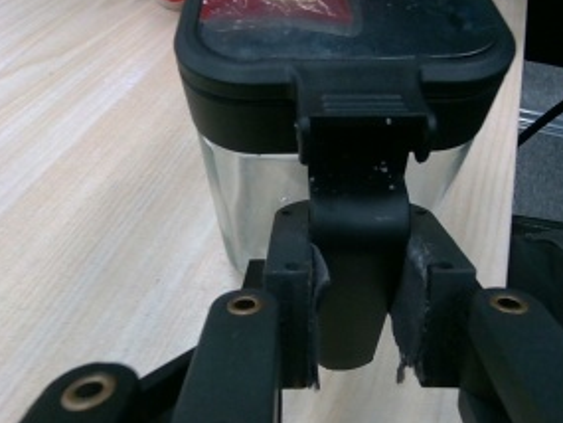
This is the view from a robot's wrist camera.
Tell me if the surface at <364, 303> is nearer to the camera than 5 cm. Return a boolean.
False
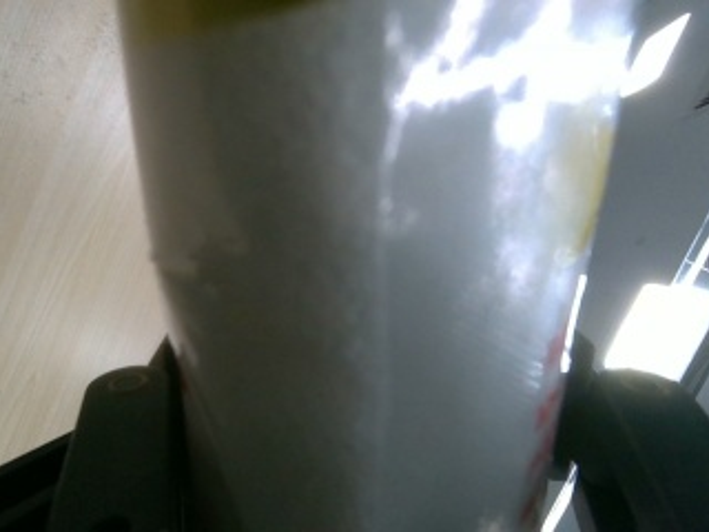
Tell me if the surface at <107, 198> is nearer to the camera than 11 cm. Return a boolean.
False
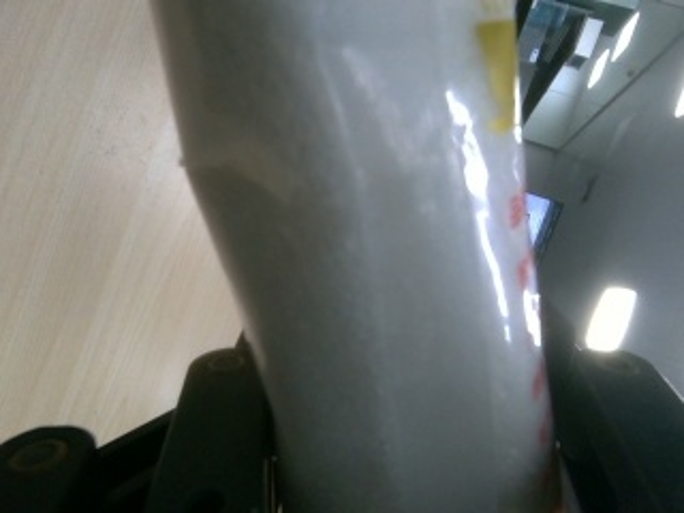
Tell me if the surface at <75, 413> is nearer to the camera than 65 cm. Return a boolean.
True
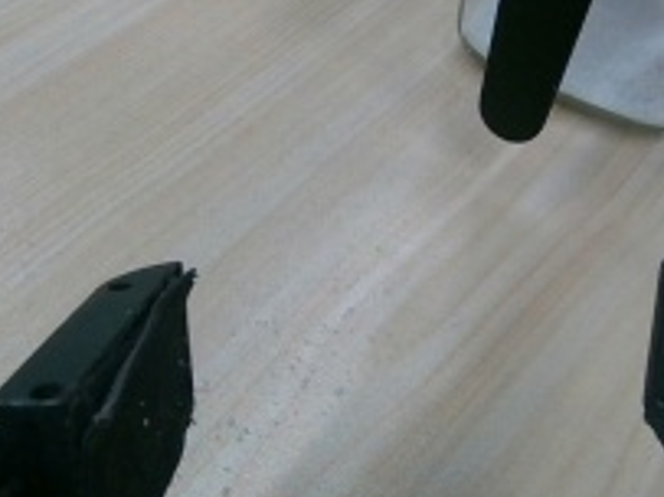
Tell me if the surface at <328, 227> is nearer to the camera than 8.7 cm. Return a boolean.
False
